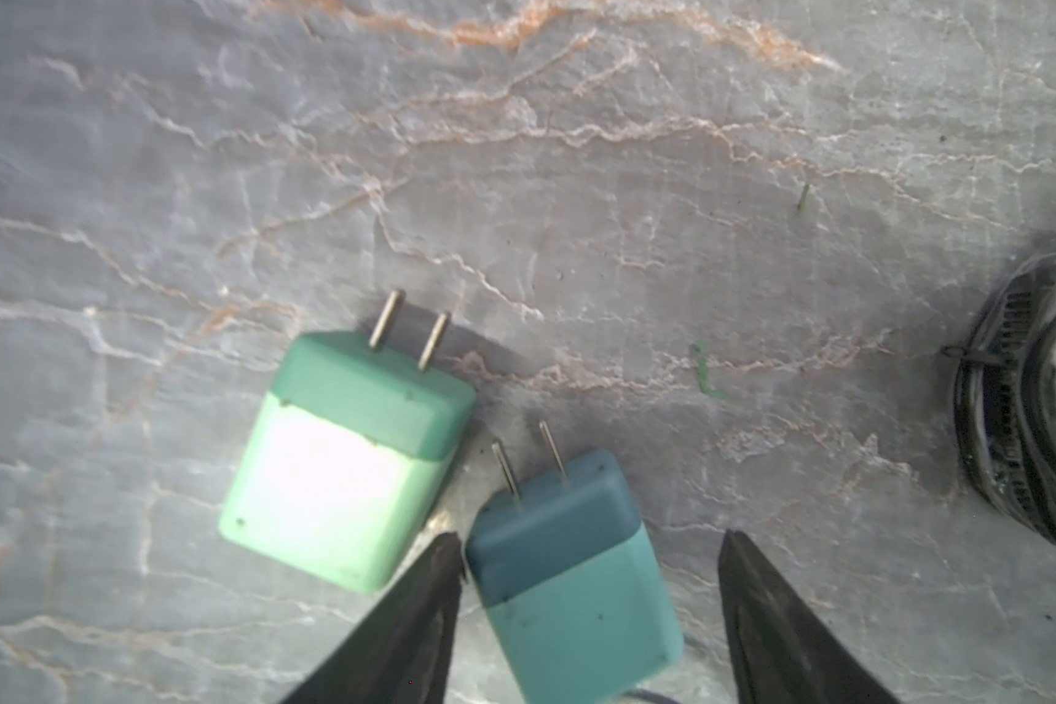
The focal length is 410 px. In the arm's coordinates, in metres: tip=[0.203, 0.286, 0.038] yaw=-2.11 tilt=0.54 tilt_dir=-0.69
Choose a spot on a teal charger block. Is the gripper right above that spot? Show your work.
Teal charger block: at (570, 579)
Going straight down, the gripper lands at: (589, 561)
Offset right in the image ≈ -0.005 m
Offset up in the image ≈ -0.004 m
Image right, in the arm's axes = (cos(yaw), sin(yaw)) = (cos(-2.11), sin(-2.11)) = (-0.513, -0.858)
Image up, in the arm's axes = (-sin(yaw), cos(yaw)) = (0.858, -0.513)
Move = offset right × image right + offset up × image up = -0.005 × (-0.513, -0.858) + (-0.004) × (0.858, -0.513) = (-0.001, 0.006) m
Goal = tip + move = (0.203, 0.286) + (-0.001, 0.006) = (0.202, 0.292) m
Distance to move = √((-0.001)² + 0.006²) = 0.006 m
Lined up (within 0.02 m)? 0.006 < 0.02, so yes
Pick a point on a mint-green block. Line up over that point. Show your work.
Mint-green block: at (340, 459)
Going straight down, the gripper lands at: (589, 561)
Offset right in the image ≈ -0.056 m
Offset up in the image ≈ 0.021 m
Image right, in the arm's axes = (cos(yaw), sin(yaw)) = (cos(-2.11), sin(-2.11)) = (-0.513, -0.858)
Image up, in the arm's axes = (-sin(yaw), cos(yaw)) = (0.858, -0.513)
Move = offset right × image right + offset up × image up = -0.056 × (-0.513, -0.858) + 0.021 × (0.858, -0.513) = (0.047, 0.037) m
Goal = tip + move = (0.203, 0.286) + (0.047, 0.037) = (0.250, 0.323) m
Distance to move = √(0.047² + 0.037²) = 0.060 m
Lined up already (within 0.02 m)? 0.060 ≥ 0.02, so no
